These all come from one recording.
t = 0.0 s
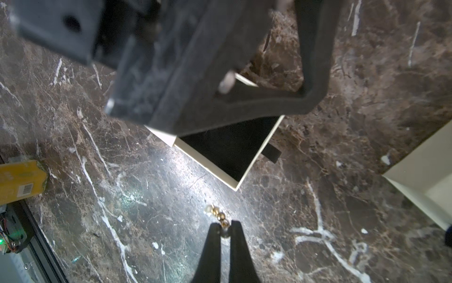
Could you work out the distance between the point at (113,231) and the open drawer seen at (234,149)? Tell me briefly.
Close to 22.1 cm.
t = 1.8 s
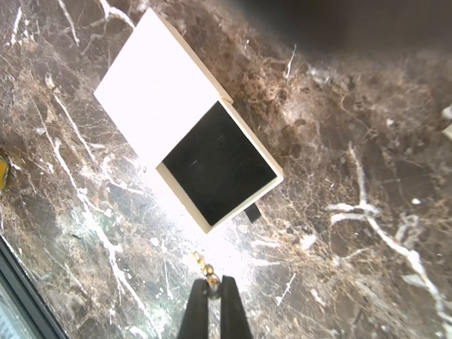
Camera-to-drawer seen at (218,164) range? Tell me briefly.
16.8 cm, roughly.
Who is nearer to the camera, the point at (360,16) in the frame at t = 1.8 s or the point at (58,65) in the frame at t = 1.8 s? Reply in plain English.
Going with the point at (360,16) in the frame at t = 1.8 s.
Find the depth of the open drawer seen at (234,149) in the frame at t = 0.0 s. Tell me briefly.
About 13.7 cm from the camera.
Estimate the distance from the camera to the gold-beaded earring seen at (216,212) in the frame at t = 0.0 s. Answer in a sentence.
The depth is 17.0 cm.
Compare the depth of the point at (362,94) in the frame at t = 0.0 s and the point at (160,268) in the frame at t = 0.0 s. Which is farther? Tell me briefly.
the point at (160,268) in the frame at t = 0.0 s
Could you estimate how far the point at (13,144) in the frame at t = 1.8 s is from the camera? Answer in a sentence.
I'd estimate 25.7 cm.
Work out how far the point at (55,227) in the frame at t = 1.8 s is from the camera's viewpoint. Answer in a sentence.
That's 26.0 cm.
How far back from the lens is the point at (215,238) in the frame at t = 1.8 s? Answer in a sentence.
Its depth is about 20.2 cm.
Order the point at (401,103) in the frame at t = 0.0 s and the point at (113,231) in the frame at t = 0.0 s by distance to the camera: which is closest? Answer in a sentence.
The point at (401,103) in the frame at t = 0.0 s is closest.
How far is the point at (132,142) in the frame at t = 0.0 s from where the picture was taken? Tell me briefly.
Close to 20.1 cm.
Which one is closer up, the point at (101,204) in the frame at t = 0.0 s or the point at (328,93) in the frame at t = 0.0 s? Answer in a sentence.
It looks like the point at (328,93) in the frame at t = 0.0 s is nearer.
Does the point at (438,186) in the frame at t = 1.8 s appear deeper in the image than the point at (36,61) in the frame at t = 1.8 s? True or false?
False
